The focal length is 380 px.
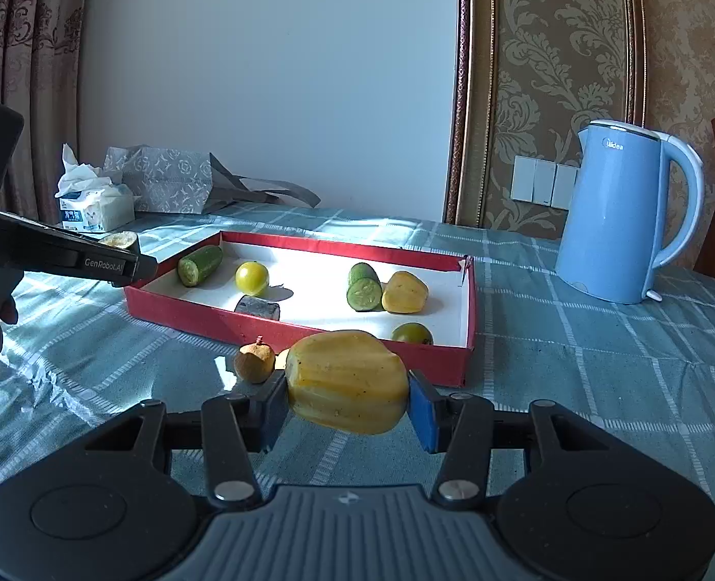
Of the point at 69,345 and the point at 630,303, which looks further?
the point at 630,303

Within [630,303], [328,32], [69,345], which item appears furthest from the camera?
[328,32]

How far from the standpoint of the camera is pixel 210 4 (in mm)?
763

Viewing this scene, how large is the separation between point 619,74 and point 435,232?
532 mm

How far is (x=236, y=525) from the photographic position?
4.7cm

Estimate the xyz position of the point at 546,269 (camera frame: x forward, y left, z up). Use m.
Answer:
(0.517, -0.279, 0.031)

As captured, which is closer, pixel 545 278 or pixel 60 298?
pixel 60 298

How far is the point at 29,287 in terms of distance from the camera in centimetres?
36.7

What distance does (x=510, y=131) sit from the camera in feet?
2.180

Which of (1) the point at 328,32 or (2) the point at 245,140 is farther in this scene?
(2) the point at 245,140

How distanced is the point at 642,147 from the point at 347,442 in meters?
0.470

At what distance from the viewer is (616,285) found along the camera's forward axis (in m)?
0.420

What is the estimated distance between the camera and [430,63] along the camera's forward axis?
0.694m

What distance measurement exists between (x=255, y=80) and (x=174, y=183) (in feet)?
1.237

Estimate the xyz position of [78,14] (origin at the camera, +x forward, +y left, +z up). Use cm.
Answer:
(79.6, 97.7, 97.5)

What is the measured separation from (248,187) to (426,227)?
1.193 feet

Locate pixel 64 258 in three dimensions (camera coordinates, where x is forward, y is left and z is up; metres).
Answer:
(0.150, 0.146, 0.016)

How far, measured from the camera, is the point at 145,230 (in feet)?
1.926

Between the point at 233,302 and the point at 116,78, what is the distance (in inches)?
43.17

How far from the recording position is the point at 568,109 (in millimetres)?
613

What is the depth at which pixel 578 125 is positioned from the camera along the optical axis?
620 millimetres

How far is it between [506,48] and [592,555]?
80.2 centimetres

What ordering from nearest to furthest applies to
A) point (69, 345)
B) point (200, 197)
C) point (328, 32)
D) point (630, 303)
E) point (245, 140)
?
1. point (69, 345)
2. point (630, 303)
3. point (200, 197)
4. point (328, 32)
5. point (245, 140)
